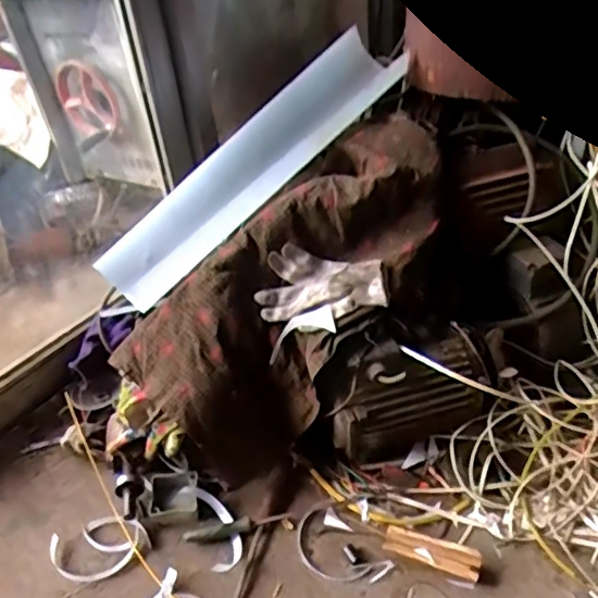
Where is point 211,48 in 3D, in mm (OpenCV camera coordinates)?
(-158, -452, 1143)

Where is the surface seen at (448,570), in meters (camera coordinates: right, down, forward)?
(0.205, 0.373, 0.871)

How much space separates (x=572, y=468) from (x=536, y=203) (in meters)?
0.420

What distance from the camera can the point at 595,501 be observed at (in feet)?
3.045

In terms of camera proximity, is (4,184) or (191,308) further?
(4,184)

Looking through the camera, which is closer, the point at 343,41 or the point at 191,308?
the point at 191,308

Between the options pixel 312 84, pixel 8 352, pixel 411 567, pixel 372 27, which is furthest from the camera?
pixel 372 27

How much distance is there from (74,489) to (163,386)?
0.909 feet

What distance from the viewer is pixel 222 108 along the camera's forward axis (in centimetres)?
120.8

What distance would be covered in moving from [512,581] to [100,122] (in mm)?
1155

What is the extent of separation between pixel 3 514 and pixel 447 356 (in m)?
0.741

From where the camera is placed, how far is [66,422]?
111.4 centimetres

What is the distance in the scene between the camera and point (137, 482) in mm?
988

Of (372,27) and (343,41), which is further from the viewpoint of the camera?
(372,27)

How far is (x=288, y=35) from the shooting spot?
54.86 inches

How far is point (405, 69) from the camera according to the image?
111.1 cm

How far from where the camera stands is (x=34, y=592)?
0.903 meters

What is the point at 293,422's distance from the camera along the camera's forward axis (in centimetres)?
98.3

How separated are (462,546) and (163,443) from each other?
0.447 meters

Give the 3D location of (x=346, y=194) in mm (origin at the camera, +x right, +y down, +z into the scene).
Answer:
(72, -159, 960)

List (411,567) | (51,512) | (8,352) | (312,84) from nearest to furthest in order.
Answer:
(411,567) → (51,512) → (312,84) → (8,352)

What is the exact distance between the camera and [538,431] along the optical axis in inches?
39.53

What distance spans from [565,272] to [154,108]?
2.420 ft
